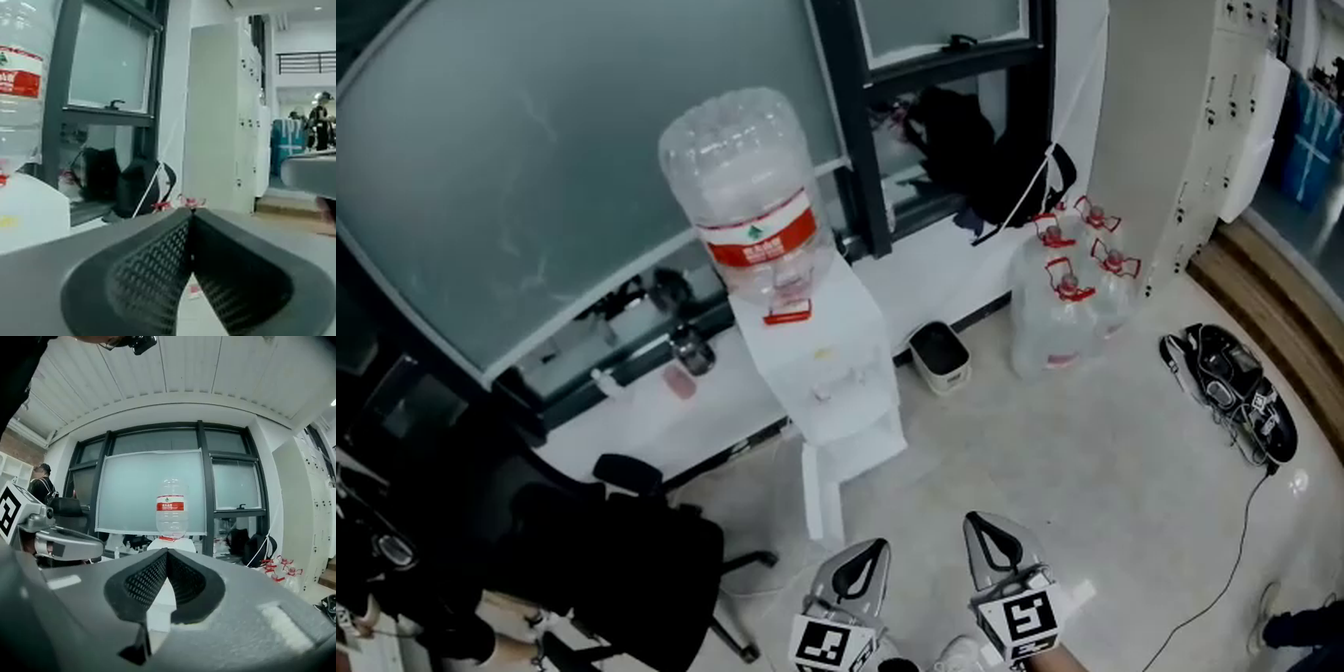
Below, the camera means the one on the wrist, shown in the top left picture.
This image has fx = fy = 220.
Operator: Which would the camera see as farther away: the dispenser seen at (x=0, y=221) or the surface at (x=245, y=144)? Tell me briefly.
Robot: The surface at (x=245, y=144), I'd say.
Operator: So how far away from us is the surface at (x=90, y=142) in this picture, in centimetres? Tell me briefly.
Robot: Depth: 165 cm.
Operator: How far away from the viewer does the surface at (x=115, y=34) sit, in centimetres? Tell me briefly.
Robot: Depth: 137 cm.
